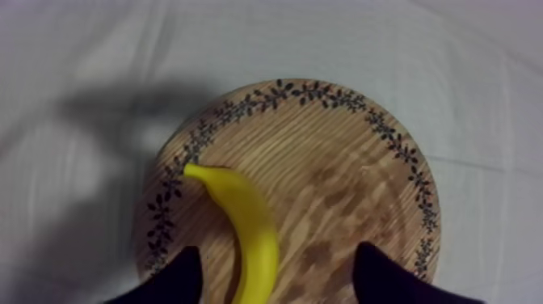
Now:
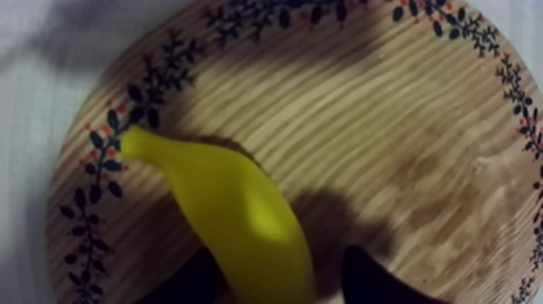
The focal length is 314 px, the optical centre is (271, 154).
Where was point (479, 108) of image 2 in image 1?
[356, 140]
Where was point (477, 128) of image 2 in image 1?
[356, 151]
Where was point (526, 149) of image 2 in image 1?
[396, 157]
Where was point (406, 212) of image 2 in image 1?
[321, 198]
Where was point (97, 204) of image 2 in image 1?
[168, 201]
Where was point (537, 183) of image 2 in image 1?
[411, 177]
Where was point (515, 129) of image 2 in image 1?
[385, 147]
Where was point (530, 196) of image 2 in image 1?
[407, 185]
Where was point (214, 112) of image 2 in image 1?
[222, 156]
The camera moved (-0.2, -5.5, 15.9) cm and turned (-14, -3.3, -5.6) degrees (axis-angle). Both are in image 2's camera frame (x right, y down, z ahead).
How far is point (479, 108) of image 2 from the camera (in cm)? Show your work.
Same point in image 1: (356, 140)
Lens distortion: too large to triangulate
Estimated depth: about 14.1 cm
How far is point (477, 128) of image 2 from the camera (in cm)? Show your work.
Same point in image 1: (356, 151)
Lens distortion: too large to triangulate
Estimated depth: about 14.3 cm
